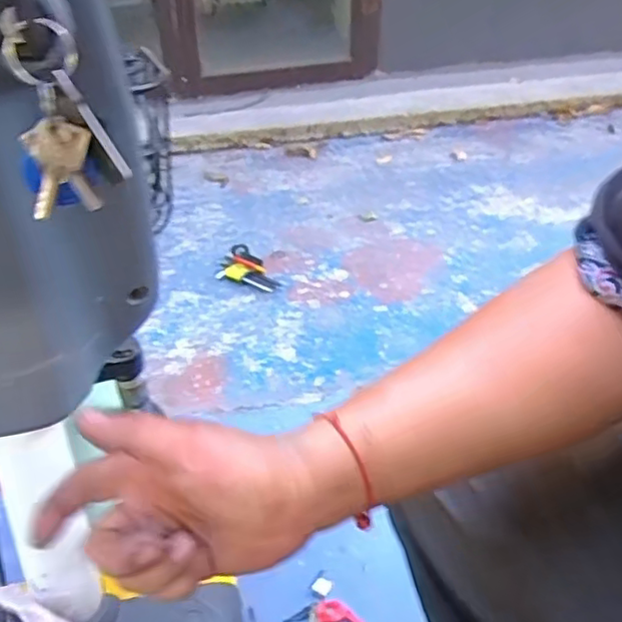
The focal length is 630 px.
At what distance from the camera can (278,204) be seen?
5.943 ft

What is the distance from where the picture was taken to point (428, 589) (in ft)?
1.88

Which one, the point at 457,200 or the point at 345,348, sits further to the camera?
the point at 457,200

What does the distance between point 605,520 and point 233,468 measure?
10.57 inches

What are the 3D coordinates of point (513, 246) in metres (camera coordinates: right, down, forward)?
(0.478, -0.153, 1.555)

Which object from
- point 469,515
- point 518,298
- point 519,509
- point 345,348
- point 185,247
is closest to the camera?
point 518,298

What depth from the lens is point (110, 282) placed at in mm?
408

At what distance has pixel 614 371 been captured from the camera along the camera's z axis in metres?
0.39

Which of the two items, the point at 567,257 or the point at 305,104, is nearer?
the point at 567,257

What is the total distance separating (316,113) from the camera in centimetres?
234.6

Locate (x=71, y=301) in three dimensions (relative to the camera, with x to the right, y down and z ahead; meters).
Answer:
(-0.150, -0.006, 0.381)

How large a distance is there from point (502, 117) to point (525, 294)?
2.04m

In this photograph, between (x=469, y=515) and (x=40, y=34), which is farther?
(x=469, y=515)

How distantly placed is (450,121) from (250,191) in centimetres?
80.5

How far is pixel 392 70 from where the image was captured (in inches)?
96.20

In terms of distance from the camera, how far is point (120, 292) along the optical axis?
1.370 feet

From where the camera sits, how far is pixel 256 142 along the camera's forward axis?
213.6 cm

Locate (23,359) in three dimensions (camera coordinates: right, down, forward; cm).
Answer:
(-16.9, 2.8, 35.5)

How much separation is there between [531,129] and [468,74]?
1.628 ft

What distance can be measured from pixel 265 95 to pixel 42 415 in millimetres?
2149

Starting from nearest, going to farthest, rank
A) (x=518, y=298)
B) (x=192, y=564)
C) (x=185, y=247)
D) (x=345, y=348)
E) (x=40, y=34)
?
(x=40, y=34) → (x=192, y=564) → (x=518, y=298) → (x=345, y=348) → (x=185, y=247)

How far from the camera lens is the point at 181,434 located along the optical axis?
33.3cm

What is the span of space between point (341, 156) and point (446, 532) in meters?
1.71
